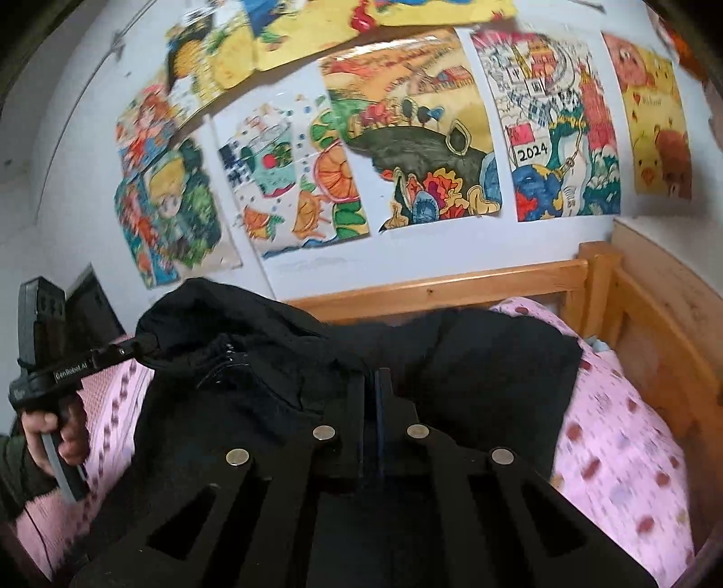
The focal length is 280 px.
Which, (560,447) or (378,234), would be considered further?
(378,234)

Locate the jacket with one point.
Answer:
(487, 362)

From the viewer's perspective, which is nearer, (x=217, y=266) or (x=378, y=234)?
(x=378, y=234)

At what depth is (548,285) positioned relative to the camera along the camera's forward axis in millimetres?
419

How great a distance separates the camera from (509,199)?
0.426 metres

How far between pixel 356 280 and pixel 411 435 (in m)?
0.511

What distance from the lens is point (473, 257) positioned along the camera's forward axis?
49.7 centimetres

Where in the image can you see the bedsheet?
[618, 452]

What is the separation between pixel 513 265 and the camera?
1.581 feet

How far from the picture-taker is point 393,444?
7.4cm

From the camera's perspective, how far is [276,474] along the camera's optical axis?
0.194 feet

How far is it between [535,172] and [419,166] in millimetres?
212

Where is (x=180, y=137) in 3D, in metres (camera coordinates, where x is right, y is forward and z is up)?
(-0.438, 0.471, 0.402)

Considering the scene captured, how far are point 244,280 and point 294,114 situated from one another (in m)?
0.402

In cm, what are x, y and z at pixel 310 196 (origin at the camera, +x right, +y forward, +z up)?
(-10.2, 50.5, 20.8)

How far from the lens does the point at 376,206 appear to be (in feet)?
1.614

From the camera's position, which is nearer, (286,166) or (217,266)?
(286,166)

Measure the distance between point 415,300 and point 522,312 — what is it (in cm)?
20.0

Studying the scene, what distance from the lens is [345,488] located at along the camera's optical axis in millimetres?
64
